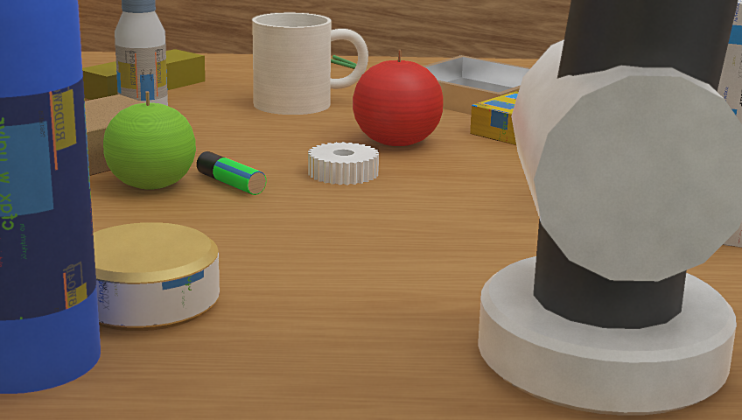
Please compare the can at [154, 276] and the gear at [343, 163] and say which is nearer to the camera.
The can.

Now determine: the surface at [88, 134] or the bottle at [141, 52], which is farther from the camera?
The bottle at [141, 52].

Does the camera see the surface at [320, 10] from a shorter distance than the battery at [231, 172]? Reply YES or NO.
NO.

